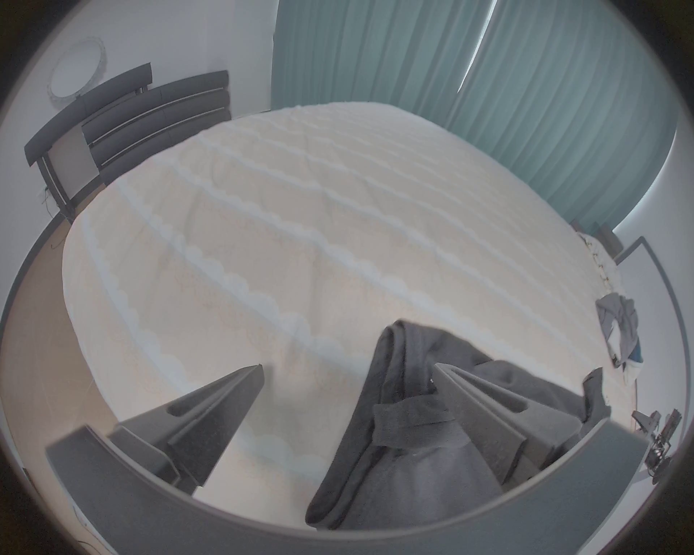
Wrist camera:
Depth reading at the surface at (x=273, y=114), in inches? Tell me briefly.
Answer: 13.6 inches or so.
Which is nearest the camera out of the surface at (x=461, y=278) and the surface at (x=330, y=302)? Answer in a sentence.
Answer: I'd say the surface at (x=330, y=302).
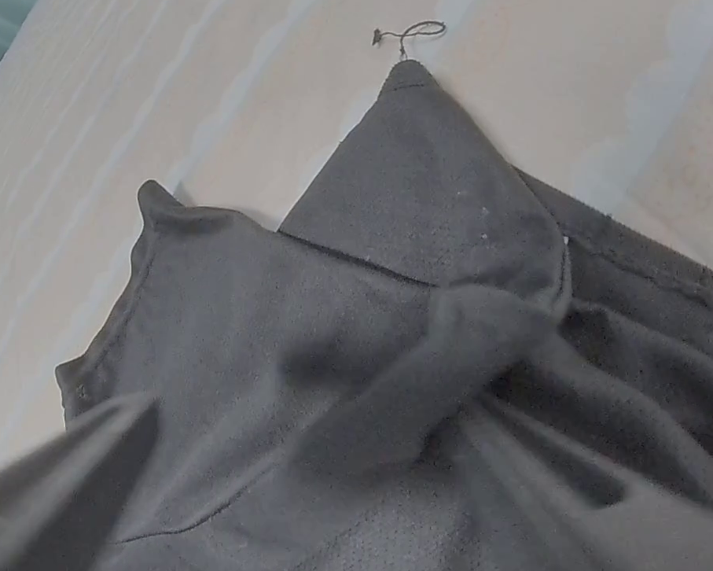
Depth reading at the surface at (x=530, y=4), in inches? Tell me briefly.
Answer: 4.5 inches or so.
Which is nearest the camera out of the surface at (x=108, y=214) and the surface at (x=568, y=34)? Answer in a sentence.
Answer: I'd say the surface at (x=568, y=34).
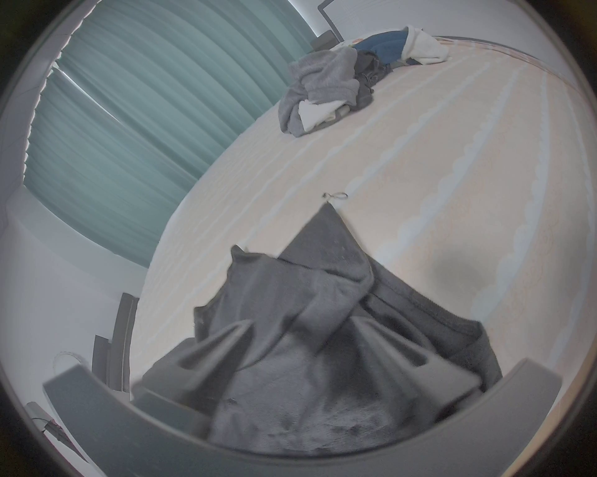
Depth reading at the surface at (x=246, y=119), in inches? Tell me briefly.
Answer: 43.5 inches or so.
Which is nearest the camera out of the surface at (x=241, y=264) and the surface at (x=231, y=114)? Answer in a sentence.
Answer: I'd say the surface at (x=241, y=264).
